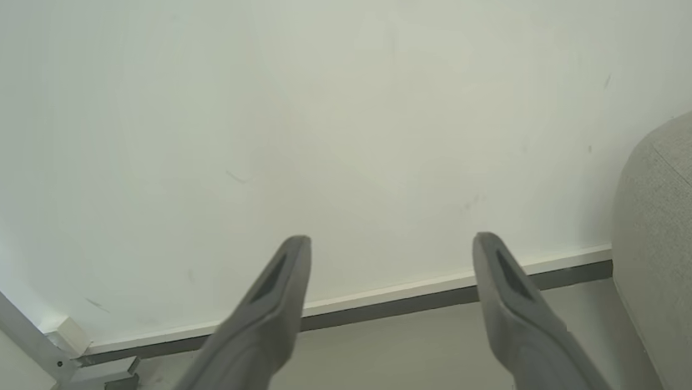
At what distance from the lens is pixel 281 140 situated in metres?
0.653

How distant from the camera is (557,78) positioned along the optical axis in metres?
0.523

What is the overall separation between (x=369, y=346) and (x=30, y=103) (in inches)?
26.89

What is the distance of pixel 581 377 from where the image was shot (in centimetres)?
6.1

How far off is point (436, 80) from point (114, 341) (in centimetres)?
90.2

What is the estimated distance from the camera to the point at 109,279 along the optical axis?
87.3 cm

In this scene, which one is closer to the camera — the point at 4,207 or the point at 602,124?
the point at 602,124

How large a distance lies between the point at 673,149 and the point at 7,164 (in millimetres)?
1001

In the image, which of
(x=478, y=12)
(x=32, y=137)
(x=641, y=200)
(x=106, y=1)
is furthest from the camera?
(x=32, y=137)

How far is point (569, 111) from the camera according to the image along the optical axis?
0.537 m

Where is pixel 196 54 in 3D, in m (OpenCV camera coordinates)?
(-0.203, -0.193, 0.620)

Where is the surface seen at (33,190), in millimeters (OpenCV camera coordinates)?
(-552, -5, 802)

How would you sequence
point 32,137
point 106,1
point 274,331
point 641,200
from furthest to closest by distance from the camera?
point 32,137 → point 106,1 → point 641,200 → point 274,331

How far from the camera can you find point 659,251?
347 mm

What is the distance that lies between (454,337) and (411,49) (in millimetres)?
470

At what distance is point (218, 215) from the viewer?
0.745m

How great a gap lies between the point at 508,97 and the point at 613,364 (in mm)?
403

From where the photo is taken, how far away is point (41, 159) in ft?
2.508

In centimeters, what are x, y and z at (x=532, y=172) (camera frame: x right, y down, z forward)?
(27.9, -3.6, 58.8)

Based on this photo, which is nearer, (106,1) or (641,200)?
(641,200)

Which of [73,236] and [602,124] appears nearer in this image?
[602,124]

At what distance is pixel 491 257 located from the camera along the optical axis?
0.301ft

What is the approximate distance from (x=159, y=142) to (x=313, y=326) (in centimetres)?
43.3
